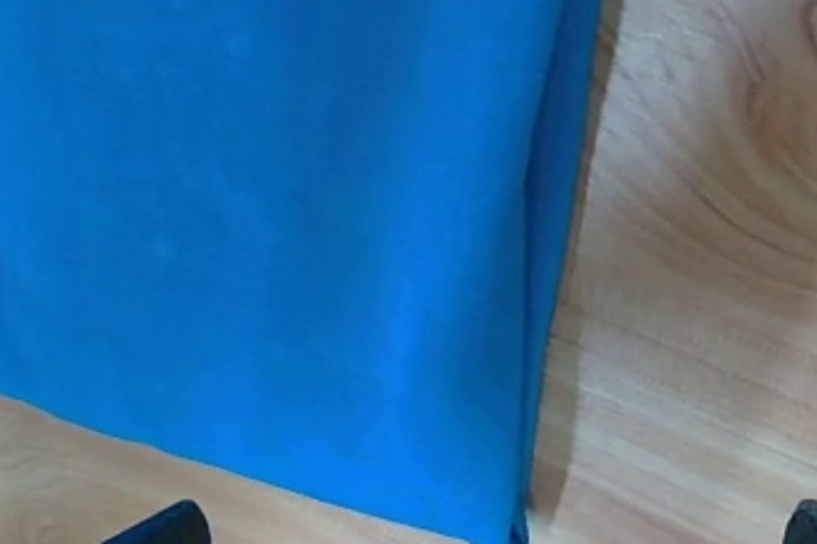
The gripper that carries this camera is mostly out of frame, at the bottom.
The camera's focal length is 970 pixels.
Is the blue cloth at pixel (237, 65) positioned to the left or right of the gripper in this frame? Left.
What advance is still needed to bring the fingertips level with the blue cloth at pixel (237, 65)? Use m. 0.073 m.
